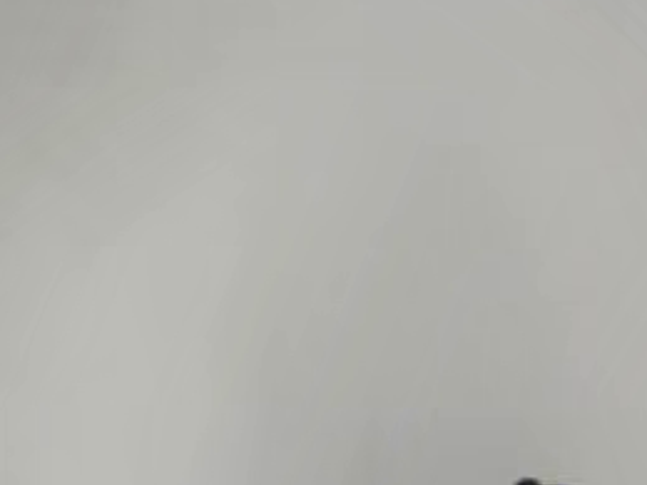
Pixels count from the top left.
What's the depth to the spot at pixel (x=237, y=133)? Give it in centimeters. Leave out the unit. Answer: 46.1
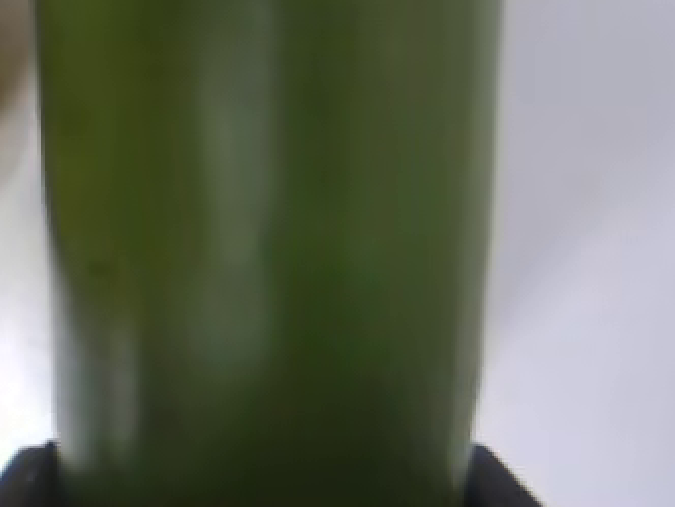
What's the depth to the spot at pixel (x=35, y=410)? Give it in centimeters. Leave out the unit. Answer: 14.9
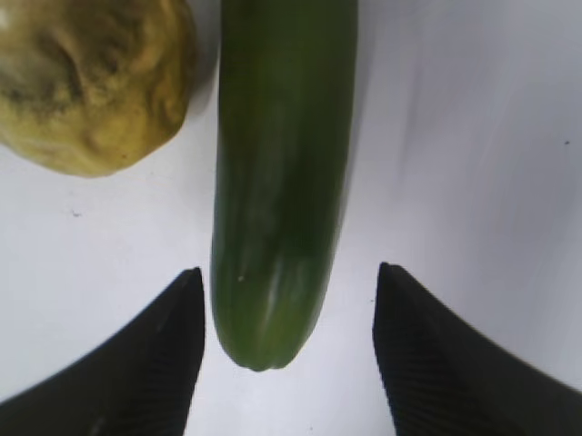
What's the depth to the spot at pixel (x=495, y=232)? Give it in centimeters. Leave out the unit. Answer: 17.7
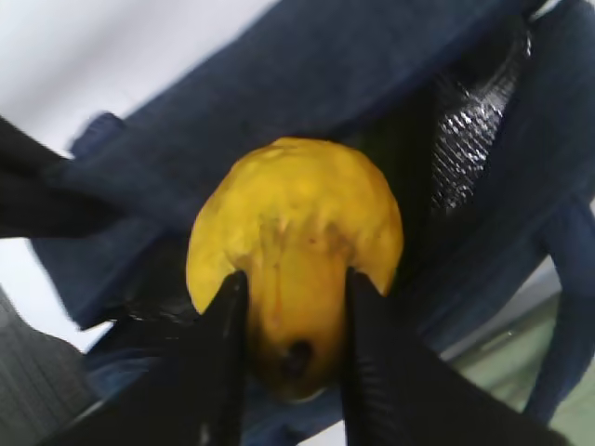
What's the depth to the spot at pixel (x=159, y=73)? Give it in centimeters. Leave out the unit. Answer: 39.4
